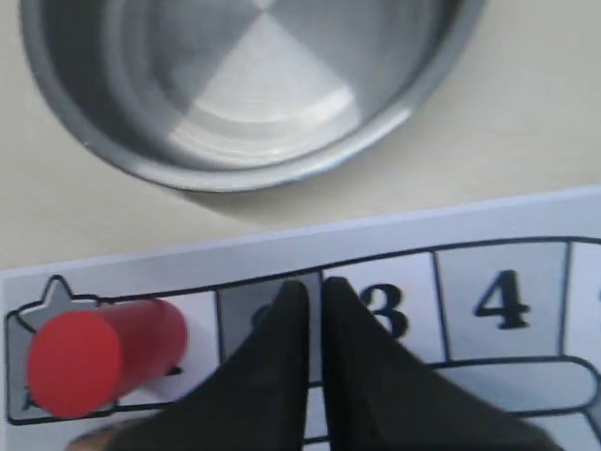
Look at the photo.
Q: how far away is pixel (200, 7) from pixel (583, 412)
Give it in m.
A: 0.231 meters.
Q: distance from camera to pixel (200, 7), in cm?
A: 22.5 centimeters.
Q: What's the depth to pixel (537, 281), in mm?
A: 193 millimeters.
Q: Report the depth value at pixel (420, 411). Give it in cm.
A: 6.3 centimeters.
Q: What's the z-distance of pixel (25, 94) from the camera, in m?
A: 0.236 meters.
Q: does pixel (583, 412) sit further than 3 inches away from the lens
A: Yes.
